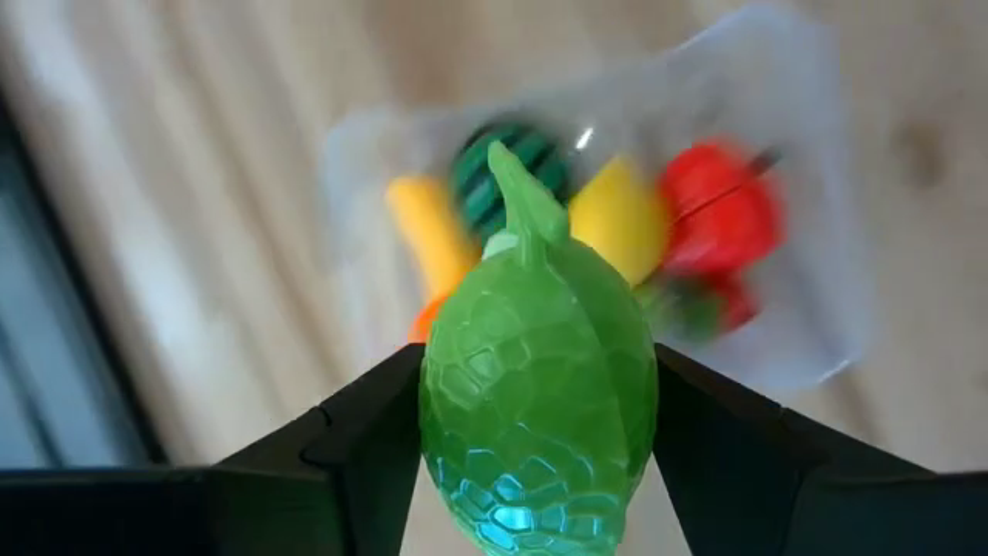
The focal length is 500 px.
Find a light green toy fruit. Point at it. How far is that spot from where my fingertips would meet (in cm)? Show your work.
Where the fingertips would meet: at (544, 370), depth: about 11.0 cm
Light green toy fruit: at (541, 393), depth: about 7.9 cm
Ahead = object depth - fingertip depth = 7.9 - 11.0 = -3.1 cm
Right of the fingertips: about -0.3 cm
Down from the fingertips: about -0.2 cm
Straight-line distance = sqrt(ahead^2 + right^2 + down^2) = sqrt((-3.1)^2 + (-0.3)^2 + (-0.2)^2) = 3.1 cm
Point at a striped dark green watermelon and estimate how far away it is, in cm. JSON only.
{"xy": [530, 144], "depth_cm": 23.8}
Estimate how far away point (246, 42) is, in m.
0.298
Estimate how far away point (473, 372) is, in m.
0.081
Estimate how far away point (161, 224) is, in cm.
32.1
